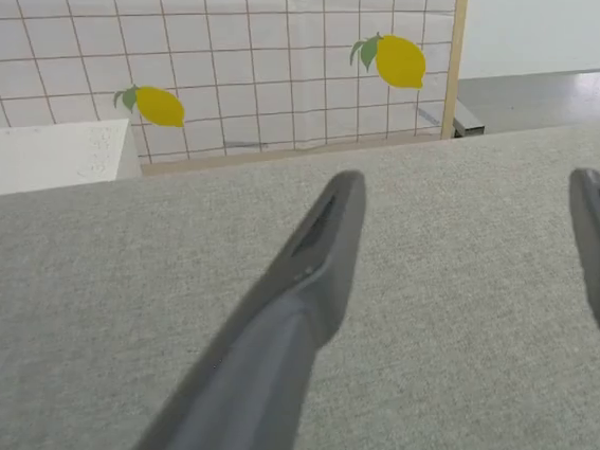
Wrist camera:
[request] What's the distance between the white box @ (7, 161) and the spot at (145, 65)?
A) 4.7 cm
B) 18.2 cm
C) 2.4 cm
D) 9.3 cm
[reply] B
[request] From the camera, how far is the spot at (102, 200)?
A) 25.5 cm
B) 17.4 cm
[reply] A
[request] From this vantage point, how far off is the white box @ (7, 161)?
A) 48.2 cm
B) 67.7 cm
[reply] B
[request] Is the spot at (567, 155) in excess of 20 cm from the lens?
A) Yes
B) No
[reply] A
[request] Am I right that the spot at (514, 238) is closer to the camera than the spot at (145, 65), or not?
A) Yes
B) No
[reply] A
